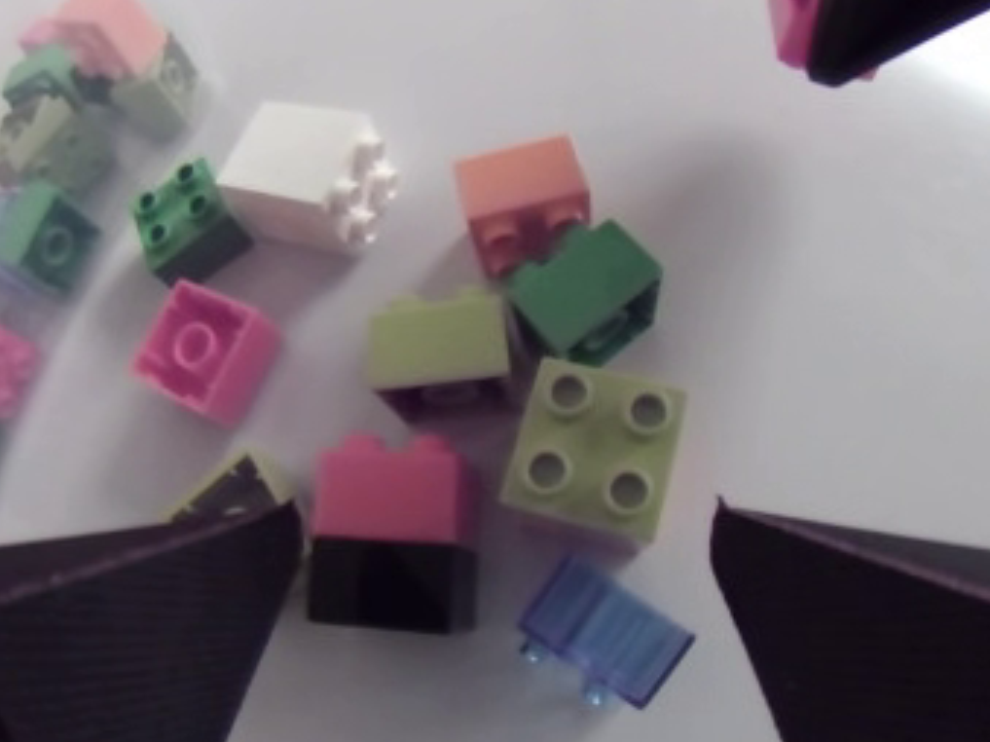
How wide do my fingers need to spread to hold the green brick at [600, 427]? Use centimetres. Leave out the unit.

3.0

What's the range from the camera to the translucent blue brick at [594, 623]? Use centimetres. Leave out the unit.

12.3

